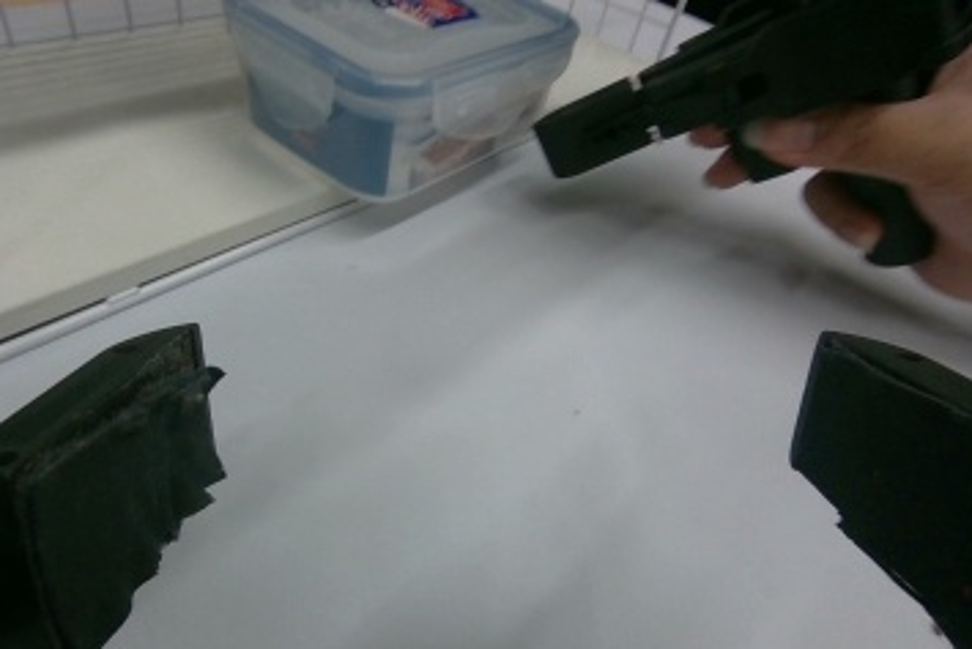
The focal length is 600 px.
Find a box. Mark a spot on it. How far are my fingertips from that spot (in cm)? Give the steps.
Where the fingertips would meet: at (497, 368), depth ~ 11.4 cm
Box: at (401, 86), depth ~ 18.5 cm
Ahead = object depth - fingertip depth = 18.5 - 11.4 = 7.1 cm
Right of the fingertips ~ -2.4 cm
Down from the fingertips ~ -8.3 cm
Straight-line distance = sqrt(ahead**2 + right**2 + down**2) = sqrt(7.1**2 + (-2.4)**2 + (-8.3)**2) = 11.2 cm
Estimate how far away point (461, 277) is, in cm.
22.4
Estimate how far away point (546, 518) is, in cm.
16.0
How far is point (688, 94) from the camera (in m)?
0.197
